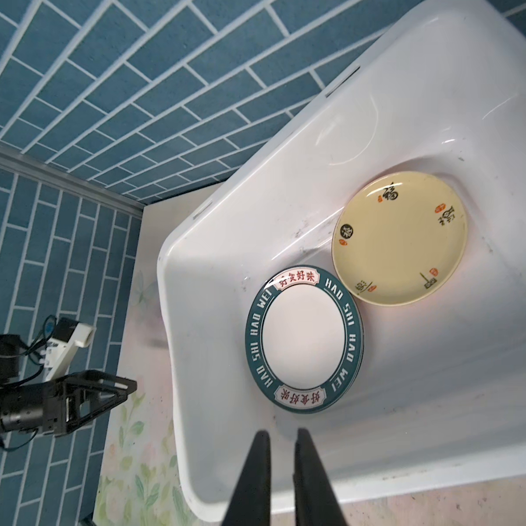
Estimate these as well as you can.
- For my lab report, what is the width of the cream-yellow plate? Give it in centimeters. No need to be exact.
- 15 cm
